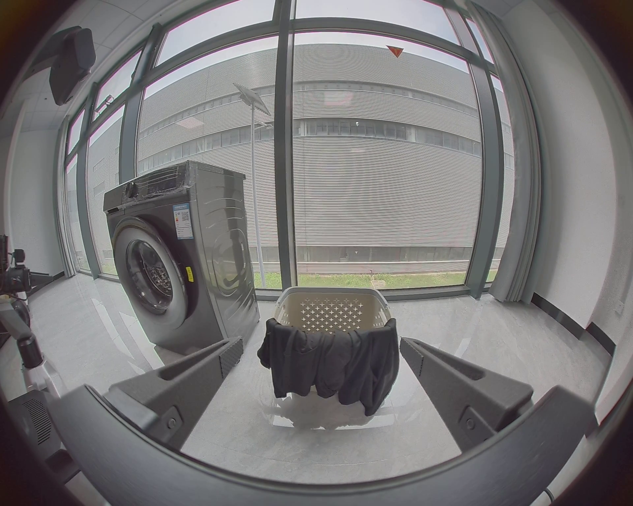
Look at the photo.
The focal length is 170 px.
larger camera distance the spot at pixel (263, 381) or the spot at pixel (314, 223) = spot at pixel (314, 223)
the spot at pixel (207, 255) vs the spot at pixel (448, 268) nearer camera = spot at pixel (207, 255)
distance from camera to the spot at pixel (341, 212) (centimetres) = 105.7
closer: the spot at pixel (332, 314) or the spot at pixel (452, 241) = spot at pixel (332, 314)
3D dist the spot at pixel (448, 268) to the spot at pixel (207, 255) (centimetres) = 154.8
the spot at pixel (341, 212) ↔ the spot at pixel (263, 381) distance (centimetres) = 99.3
